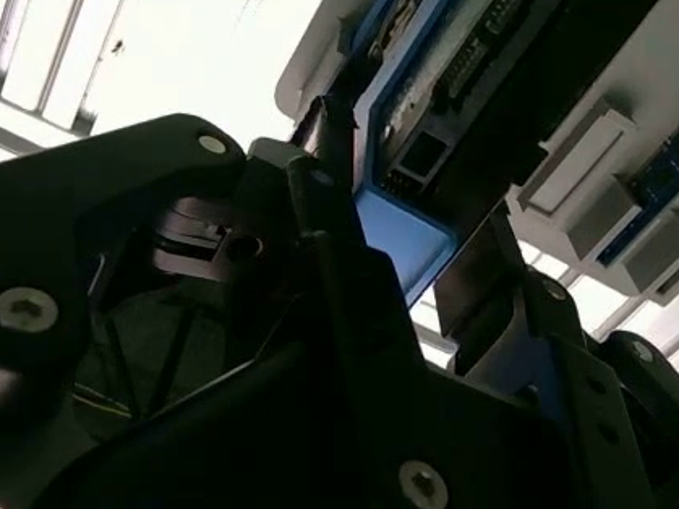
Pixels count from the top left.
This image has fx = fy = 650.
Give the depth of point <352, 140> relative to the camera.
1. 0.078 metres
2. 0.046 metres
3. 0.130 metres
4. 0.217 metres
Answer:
3.
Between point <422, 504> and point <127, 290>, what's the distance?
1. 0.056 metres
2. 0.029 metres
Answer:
1.
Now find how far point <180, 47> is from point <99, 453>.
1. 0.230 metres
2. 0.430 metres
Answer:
1.
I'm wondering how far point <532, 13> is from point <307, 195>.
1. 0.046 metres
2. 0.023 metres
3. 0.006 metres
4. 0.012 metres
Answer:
1.
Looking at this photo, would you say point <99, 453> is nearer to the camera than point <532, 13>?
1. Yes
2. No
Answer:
1.
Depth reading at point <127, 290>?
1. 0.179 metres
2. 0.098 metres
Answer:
2.
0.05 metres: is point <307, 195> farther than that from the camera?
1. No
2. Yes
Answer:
2.
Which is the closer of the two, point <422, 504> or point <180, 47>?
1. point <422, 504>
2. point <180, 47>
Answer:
1.
